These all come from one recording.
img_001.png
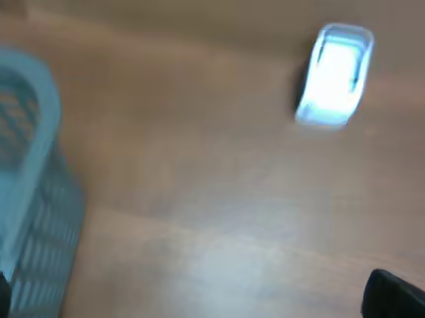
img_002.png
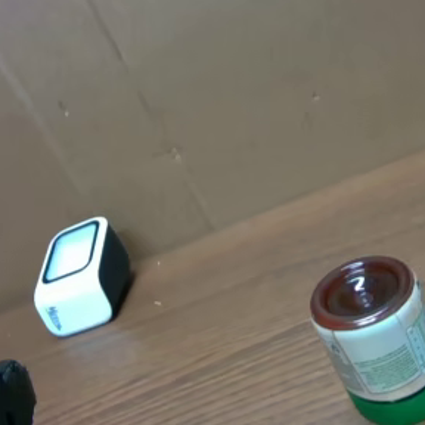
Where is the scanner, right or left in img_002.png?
left
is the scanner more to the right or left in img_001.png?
right
